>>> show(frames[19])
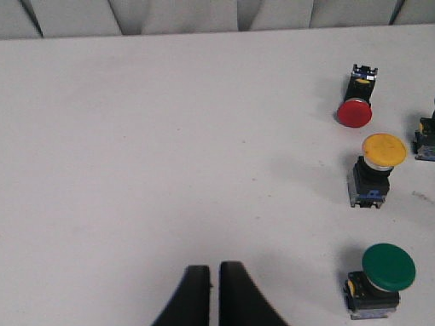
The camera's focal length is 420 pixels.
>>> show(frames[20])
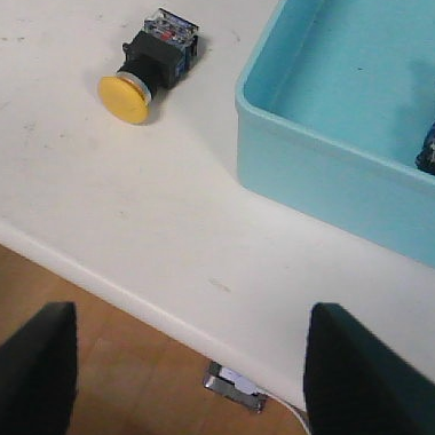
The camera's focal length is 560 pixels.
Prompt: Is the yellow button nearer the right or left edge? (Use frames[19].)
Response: Right

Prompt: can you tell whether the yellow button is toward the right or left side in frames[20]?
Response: Left

